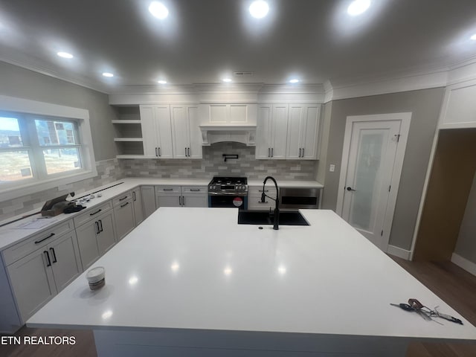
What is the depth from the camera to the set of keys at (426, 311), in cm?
86.2
